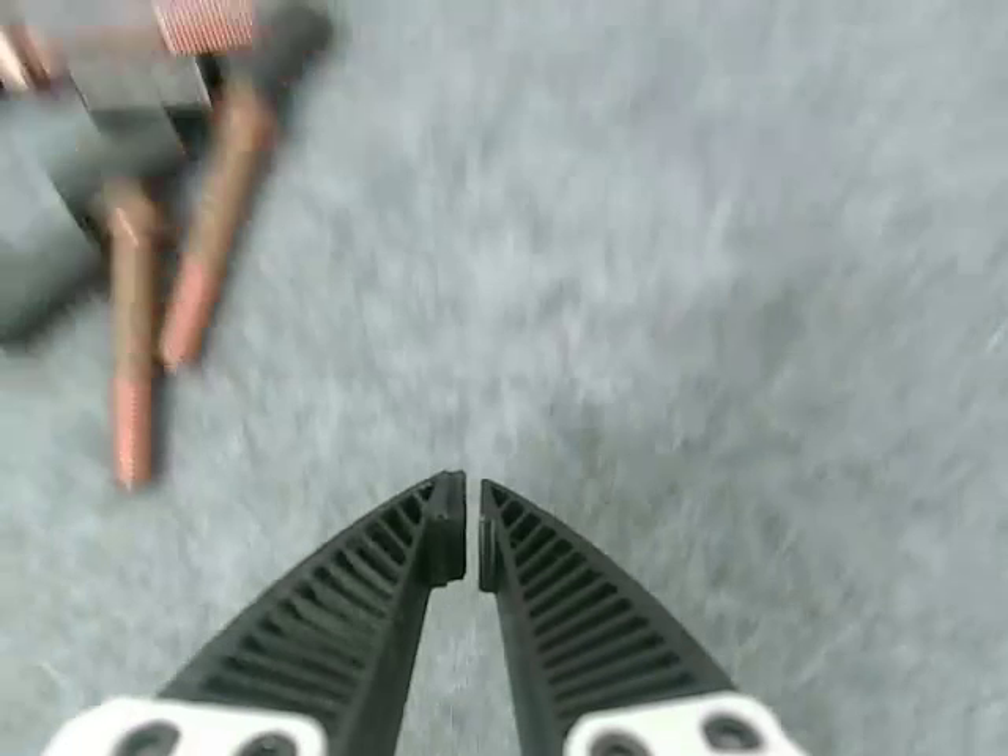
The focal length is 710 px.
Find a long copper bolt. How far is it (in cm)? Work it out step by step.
Pixel: (134, 219)
Opposite edges: (132, 183), (141, 483)
Span in pixels = √((141 − 132)² + (483 − 183)²) = 300 px
Physical span ≈ 7.9 cm
Distance from the camera = focal length × physical span / span in pixels = 710 × 7.9 / 300 = 18.7 cm
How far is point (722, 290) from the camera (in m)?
0.199
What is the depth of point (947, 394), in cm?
19.3
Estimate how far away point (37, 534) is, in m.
0.174
